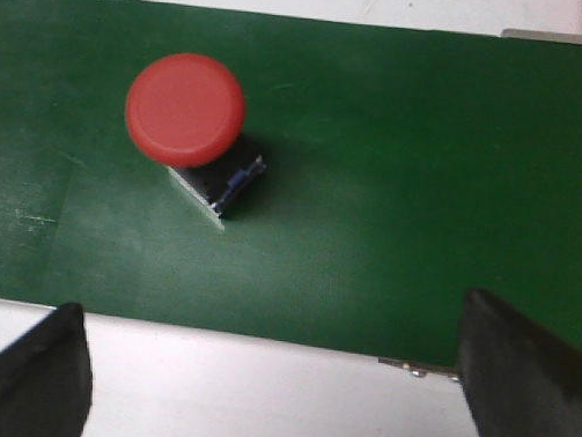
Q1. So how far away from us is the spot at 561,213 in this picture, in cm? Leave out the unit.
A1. 24.8

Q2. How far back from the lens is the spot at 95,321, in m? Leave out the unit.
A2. 0.307

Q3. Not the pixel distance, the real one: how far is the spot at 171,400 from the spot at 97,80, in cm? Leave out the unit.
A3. 16.5

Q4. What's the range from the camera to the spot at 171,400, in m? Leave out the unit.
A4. 0.299

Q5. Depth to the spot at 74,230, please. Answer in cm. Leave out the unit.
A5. 24.4

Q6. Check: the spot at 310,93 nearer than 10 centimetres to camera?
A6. no

